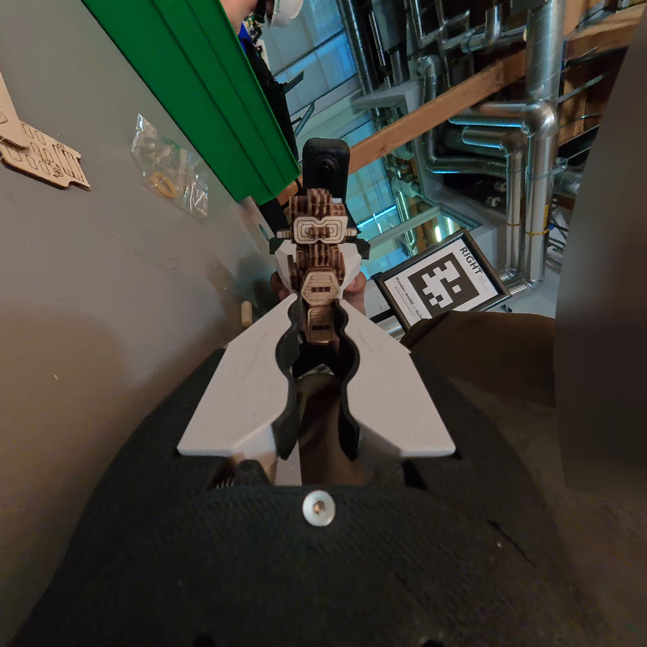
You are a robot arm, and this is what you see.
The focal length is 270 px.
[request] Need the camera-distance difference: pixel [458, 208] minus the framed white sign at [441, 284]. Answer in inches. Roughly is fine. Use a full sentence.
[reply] The additional distance from the camera to pixel [458, 208], beyond the framed white sign at [441, 284], is 104 inches.
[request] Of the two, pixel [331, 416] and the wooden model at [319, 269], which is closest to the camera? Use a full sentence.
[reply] Comparing pixel [331, 416] with the wooden model at [319, 269], the nearer to the camera is the wooden model at [319, 269].
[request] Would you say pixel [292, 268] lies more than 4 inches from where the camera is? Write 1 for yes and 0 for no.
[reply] 1
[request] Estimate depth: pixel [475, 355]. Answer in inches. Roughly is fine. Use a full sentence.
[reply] Seen from the camera, pixel [475, 355] lies at a depth of 12 inches.
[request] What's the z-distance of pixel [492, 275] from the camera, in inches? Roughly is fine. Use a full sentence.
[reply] Seen from the camera, pixel [492, 275] lies at a depth of 31 inches.
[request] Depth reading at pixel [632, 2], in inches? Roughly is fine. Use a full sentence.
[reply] From where the picture was taken, pixel [632, 2] is about 76 inches away.
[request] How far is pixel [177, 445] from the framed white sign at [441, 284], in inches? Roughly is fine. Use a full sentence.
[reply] In the real scene, pixel [177, 445] and the framed white sign at [441, 284] are separated by 33 inches, point to point.
